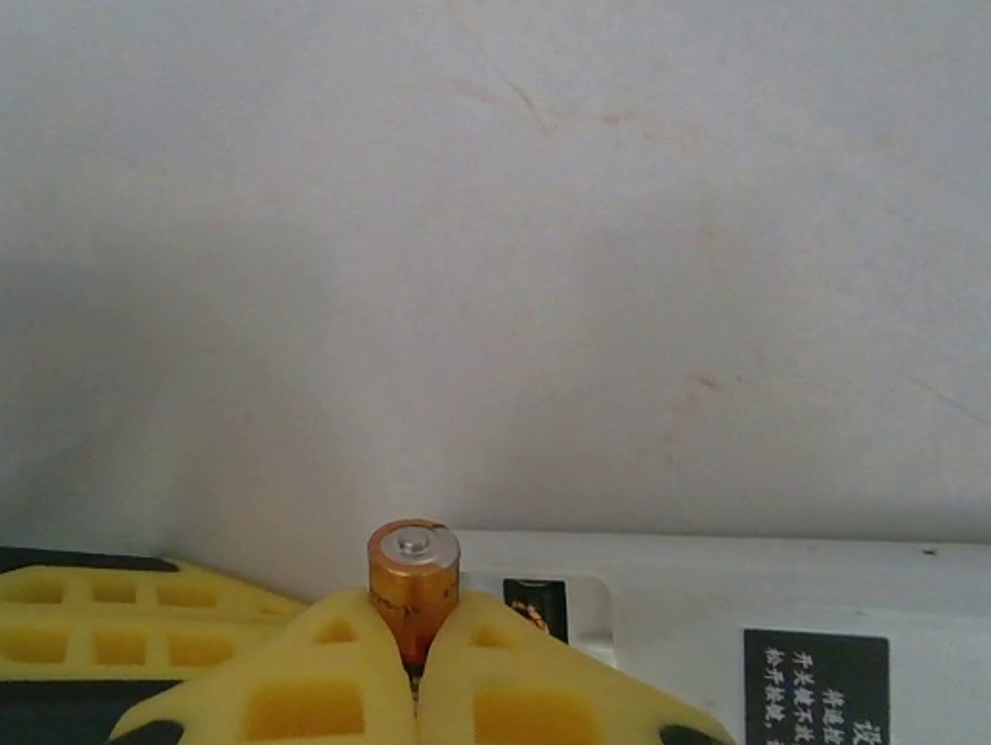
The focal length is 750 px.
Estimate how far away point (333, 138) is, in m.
0.128
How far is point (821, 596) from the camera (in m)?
0.096
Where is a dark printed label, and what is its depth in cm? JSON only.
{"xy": [815, 696], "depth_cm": 9.7}
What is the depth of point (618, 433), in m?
0.119
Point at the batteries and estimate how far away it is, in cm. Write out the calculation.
Position in the image: (412, 581)
Opposite edges: (370, 598), (460, 598)
Apparent span = 460 - 370 = 90 px
Actual span ≈ 1.0 cm
Depth = focal length · actual span / apparent span = 750 · 1.0 / 90 = 8.3 cm
